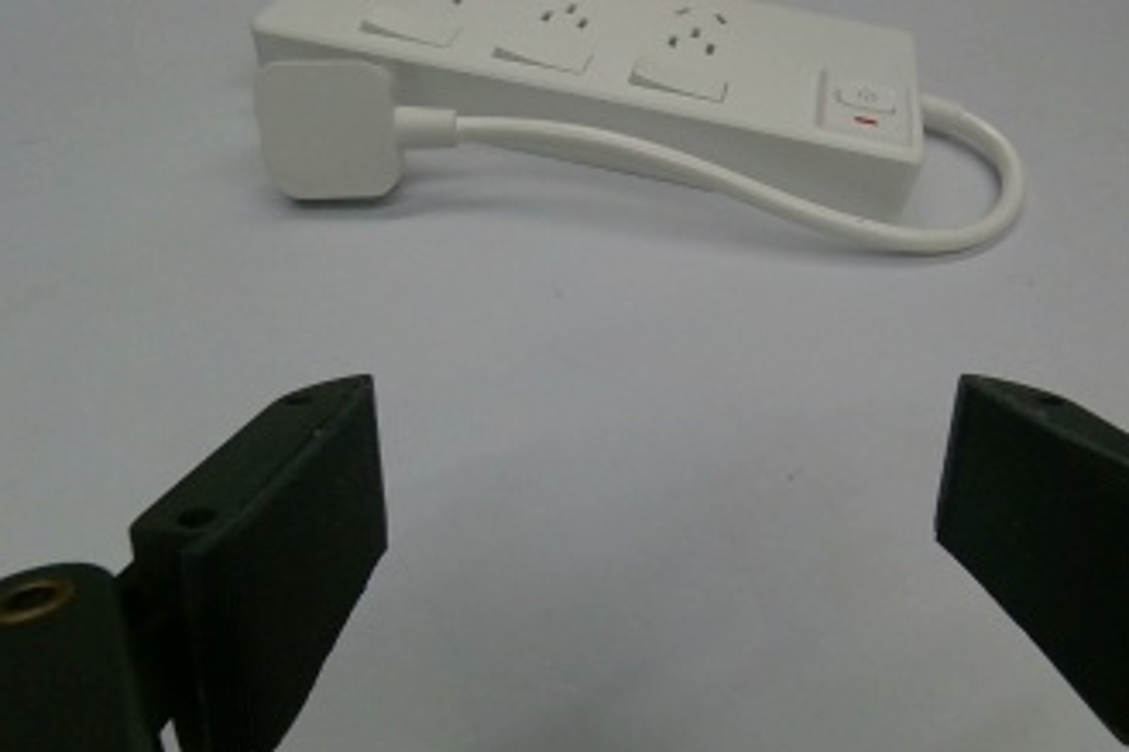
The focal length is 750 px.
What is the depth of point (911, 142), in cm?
22.1
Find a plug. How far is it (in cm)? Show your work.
Pixel: (338, 128)
Edge pixels: (259, 128), (454, 128)
Size in the image = 454 − 259 = 195 px
Physical size ≈ 5.3 cm
Depth = focal length × physical size ÷ size in the image = 750 × 5.3 ÷ 195 = 20.4 cm
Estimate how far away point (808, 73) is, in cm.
24.2
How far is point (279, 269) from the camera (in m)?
0.201
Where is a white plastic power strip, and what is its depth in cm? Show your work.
Pixel: (749, 97)
Edge pixels: (261, 76), (1003, 141)
Size in the image = √((1003 − 261)² + (141 − 76)²) = 745 px
Physical size ≈ 23.6 cm
Depth = focal length × physical size ÷ size in the image = 750 × 23.6 ÷ 745 = 23.8 cm
